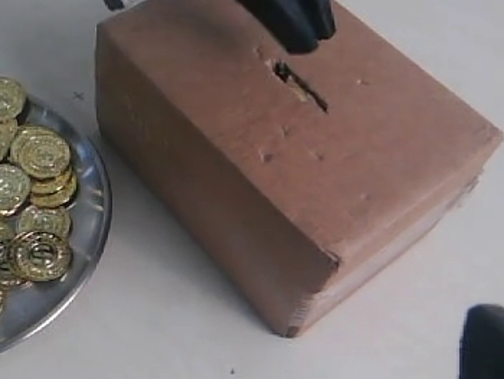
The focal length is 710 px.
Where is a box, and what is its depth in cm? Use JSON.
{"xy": [311, 166], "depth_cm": 35.8}
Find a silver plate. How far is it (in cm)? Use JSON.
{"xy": [36, 304], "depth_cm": 41.3}
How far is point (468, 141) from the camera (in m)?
0.375
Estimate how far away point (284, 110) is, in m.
0.379
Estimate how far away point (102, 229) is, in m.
0.433
